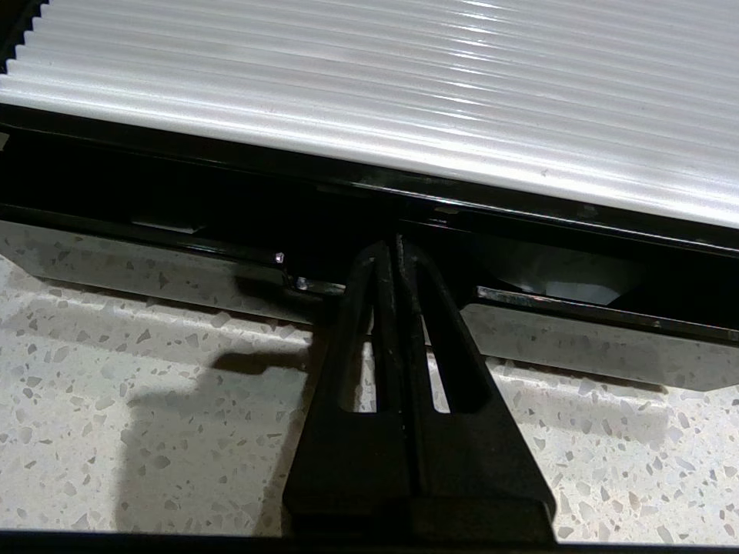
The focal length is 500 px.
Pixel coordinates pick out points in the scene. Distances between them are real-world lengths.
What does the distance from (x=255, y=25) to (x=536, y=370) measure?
0.440ft

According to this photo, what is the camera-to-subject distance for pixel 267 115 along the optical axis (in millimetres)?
116

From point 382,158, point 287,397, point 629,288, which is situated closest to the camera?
point 382,158

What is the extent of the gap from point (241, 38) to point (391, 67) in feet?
0.126

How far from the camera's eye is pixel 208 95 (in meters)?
0.117

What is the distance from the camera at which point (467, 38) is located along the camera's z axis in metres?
0.133

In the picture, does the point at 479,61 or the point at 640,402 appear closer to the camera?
the point at 479,61

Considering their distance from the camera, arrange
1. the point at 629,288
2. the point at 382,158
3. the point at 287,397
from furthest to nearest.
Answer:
1. the point at 287,397
2. the point at 629,288
3. the point at 382,158

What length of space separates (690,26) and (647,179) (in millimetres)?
60

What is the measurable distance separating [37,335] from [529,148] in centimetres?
15.7

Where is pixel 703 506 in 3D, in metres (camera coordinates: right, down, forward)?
(0.104, 0.072, 0.157)

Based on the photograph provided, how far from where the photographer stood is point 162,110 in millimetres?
114

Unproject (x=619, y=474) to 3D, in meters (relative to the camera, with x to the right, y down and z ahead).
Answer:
(0.078, 0.062, 0.158)

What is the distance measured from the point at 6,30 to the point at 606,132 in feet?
0.491

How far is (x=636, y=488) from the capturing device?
0.157 meters

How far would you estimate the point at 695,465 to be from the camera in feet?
0.531

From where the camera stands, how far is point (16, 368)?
5.95 inches

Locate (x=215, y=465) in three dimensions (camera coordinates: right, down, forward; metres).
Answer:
(-0.046, 0.056, 0.146)

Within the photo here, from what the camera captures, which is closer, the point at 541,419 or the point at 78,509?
the point at 78,509

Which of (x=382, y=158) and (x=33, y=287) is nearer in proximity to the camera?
(x=382, y=158)

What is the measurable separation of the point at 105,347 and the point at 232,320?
41mm

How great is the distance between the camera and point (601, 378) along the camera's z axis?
169 millimetres

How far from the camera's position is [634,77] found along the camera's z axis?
0.133m
